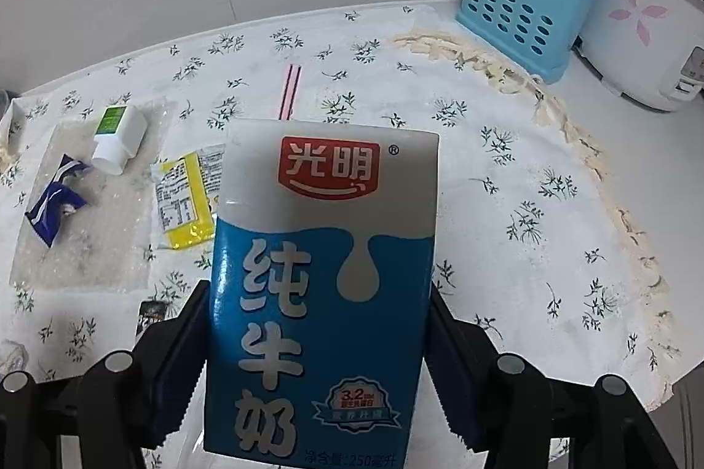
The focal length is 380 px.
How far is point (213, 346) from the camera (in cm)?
9.9
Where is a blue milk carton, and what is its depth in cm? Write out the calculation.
Position in the image: (322, 286)
Edge pixels: (211, 288), (428, 305)
Size in the image = √((428 - 211)² + (305 - 288)²) = 218 px
Real size ≈ 6.1 cm
Distance = focal length × real size / size in the image = 380 × 6.1 / 218 = 10.6 cm
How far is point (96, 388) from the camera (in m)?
0.060
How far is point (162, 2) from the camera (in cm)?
41.9
